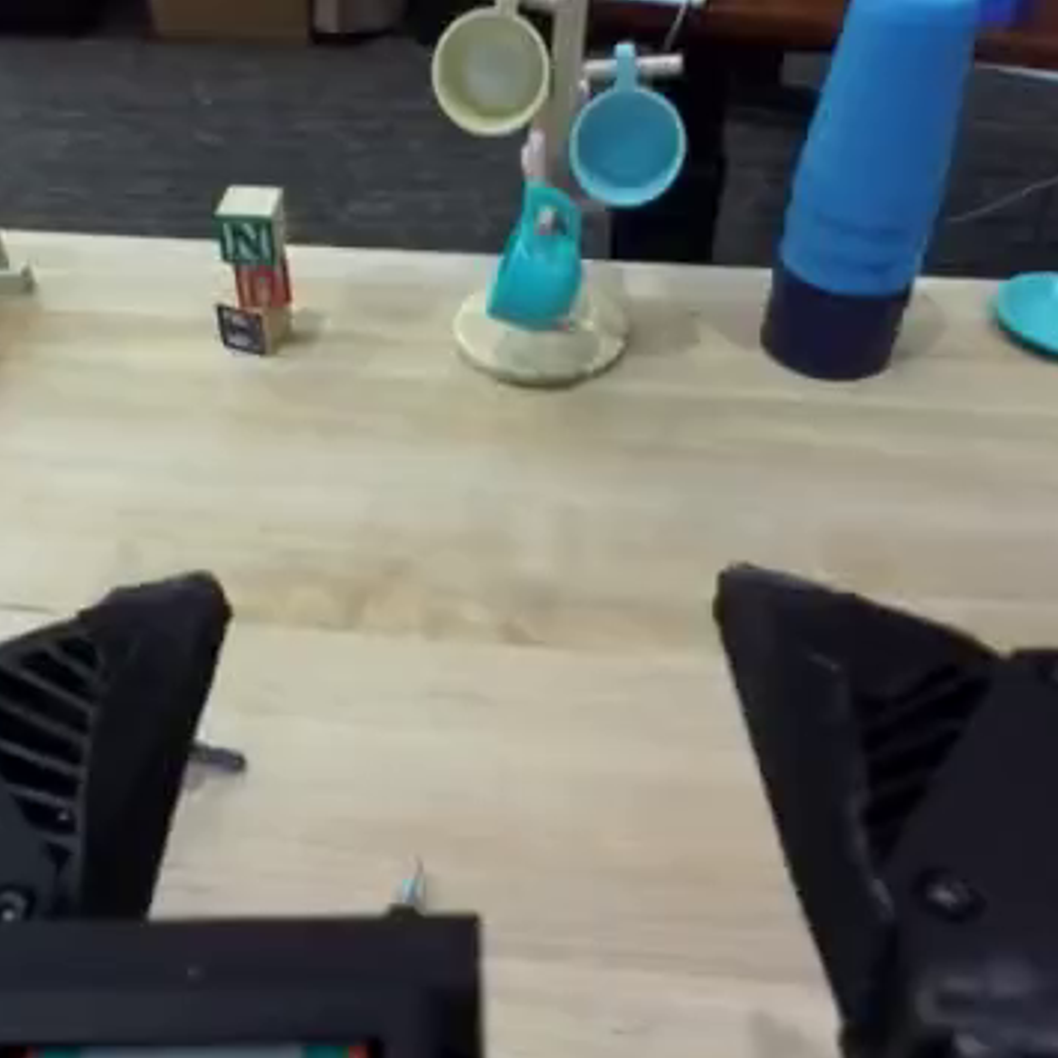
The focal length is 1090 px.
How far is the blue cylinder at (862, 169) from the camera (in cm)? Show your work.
Actual span ~ 7.2 cm
Endpoints: (802, 147), (942, 198)
Span in pixels = sqrt((942 - 802)**2 + (198 - 147)**2) = 149 px
Depth = focal length * actual span / span in pixels = 1090 * 7.2 / 149 = 52.7 cm
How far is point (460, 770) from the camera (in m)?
0.428
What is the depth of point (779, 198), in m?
2.403
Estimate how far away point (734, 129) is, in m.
2.644
